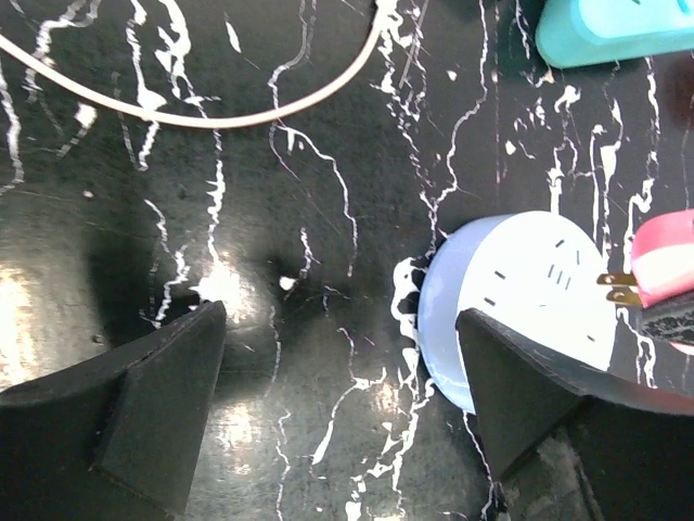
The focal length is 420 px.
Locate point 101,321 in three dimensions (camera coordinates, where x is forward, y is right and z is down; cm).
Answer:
(14.4, -8.5, 2.0)

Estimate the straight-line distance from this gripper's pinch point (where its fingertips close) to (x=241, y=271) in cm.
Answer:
4.5

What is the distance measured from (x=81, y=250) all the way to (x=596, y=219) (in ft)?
0.86

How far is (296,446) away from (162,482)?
0.279ft

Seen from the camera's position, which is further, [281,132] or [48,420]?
[281,132]

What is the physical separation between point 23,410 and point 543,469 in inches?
3.69

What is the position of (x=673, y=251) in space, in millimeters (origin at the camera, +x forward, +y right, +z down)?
(136, 106, -4)

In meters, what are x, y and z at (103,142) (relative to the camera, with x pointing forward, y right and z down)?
(0.142, -0.083, -0.041)

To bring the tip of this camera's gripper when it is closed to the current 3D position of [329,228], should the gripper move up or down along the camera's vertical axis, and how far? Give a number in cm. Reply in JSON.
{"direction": "up", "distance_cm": 3.4}

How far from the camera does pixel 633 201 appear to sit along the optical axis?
0.27 metres

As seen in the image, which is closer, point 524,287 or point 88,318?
point 88,318

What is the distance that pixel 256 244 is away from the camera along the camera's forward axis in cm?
16.6

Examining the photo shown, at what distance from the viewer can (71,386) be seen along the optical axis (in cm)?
7.7

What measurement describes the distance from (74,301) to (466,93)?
0.19m

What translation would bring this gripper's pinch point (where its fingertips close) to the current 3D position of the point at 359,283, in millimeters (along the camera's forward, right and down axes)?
(36, 7, -11)

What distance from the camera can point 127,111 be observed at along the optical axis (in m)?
0.14

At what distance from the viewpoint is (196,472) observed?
0.16 m

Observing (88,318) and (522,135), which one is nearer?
(88,318)

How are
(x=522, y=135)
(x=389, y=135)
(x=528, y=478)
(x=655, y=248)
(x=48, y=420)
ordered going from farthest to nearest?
(x=522, y=135) > (x=389, y=135) > (x=655, y=248) > (x=528, y=478) > (x=48, y=420)

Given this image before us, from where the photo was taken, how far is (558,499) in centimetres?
8.2

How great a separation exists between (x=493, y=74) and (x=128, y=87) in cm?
16.7

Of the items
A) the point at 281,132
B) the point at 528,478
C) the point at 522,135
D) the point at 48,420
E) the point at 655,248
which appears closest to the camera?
the point at 48,420

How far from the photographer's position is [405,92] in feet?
0.62

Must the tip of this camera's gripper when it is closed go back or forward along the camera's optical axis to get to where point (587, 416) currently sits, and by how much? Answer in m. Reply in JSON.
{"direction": "back", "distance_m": 0.076}

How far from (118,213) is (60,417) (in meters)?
0.10

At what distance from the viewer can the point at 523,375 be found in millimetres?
99

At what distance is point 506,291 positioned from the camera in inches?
7.19
